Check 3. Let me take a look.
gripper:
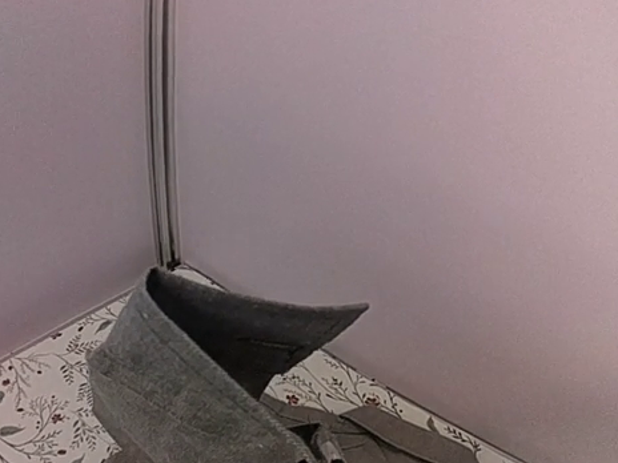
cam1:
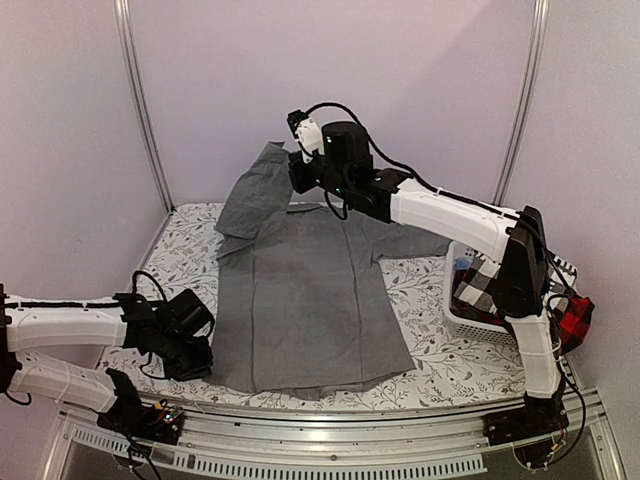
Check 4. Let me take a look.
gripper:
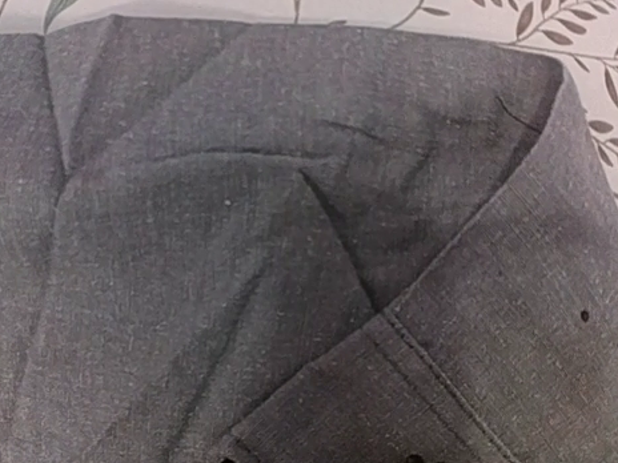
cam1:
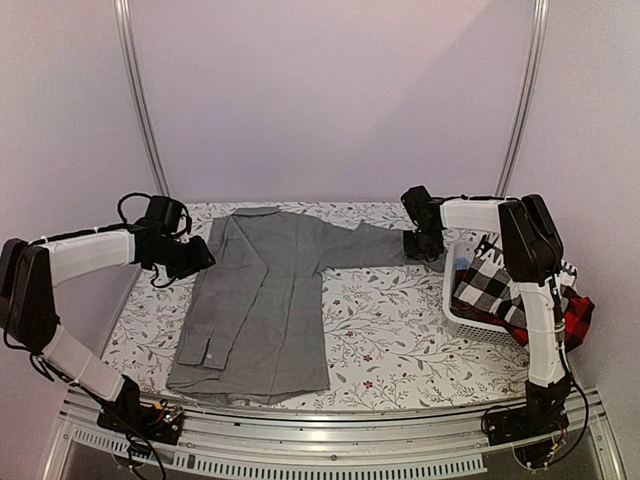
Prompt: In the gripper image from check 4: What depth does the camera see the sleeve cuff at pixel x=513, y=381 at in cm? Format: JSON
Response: {"answer_cm": 9.5}

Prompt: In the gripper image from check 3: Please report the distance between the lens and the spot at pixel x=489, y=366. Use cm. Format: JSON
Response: {"answer_cm": 43.6}

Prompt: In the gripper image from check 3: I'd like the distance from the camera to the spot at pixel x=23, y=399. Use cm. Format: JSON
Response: {"answer_cm": 43.5}

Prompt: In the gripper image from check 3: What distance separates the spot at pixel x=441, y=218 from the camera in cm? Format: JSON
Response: {"answer_cm": 41.9}

